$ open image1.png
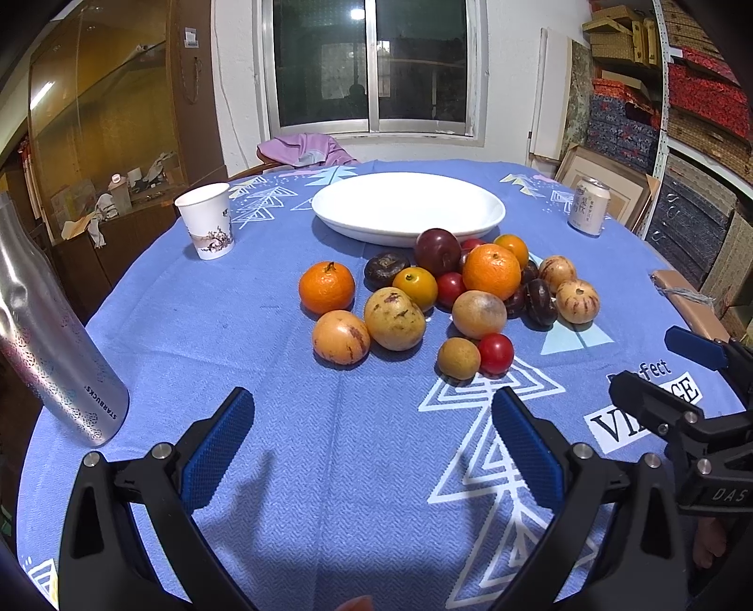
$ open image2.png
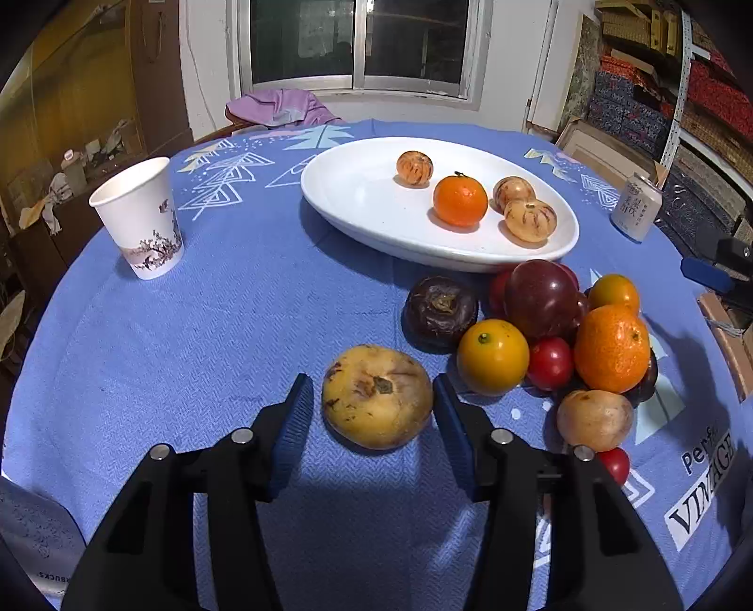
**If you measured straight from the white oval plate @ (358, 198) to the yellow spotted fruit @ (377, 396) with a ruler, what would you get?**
0.201 meters.

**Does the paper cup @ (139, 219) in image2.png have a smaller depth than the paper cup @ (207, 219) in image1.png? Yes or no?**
Yes.

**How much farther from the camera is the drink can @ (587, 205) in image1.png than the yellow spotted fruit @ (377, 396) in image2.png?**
0.244 meters.

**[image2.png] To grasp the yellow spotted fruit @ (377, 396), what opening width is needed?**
0.044 meters.

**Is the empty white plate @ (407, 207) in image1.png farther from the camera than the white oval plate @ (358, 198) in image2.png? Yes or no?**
Yes.

